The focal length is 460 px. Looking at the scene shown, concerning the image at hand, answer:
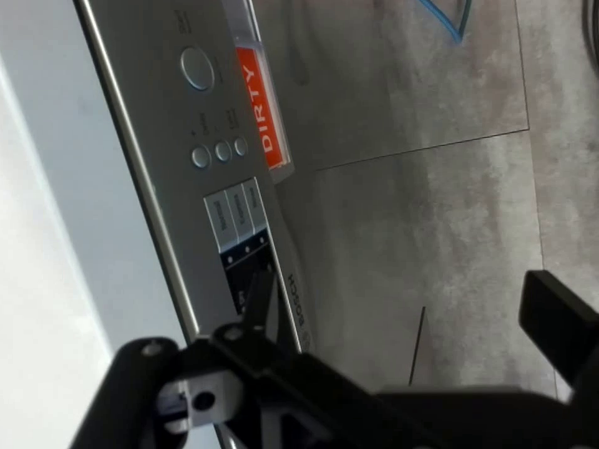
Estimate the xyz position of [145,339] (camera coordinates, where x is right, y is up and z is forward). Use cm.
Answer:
(-3.7, -2.8, 11.1)

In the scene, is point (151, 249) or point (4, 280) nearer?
point (4, 280)

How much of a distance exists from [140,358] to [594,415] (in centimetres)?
9.1

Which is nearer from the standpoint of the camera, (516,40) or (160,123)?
(160,123)

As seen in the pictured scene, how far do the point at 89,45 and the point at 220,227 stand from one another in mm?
95

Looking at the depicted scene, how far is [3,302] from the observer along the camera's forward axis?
0.175 metres

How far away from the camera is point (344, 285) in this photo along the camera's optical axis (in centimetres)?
104.3

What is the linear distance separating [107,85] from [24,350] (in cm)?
10.8

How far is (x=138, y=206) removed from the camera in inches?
7.47

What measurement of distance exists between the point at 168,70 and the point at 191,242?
78 mm

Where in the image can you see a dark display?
[248, 269]

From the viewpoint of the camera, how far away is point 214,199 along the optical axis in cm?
22.6

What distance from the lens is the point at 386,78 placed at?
905 millimetres

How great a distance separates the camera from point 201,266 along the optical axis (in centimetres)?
21.4

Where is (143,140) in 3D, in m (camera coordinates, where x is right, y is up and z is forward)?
(-0.064, 0.035, 0.193)

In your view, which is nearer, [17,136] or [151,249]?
[17,136]

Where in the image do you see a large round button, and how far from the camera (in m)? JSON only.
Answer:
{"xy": [198, 68], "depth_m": 0.225}

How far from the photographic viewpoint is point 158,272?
196 millimetres

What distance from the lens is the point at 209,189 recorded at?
22.4cm
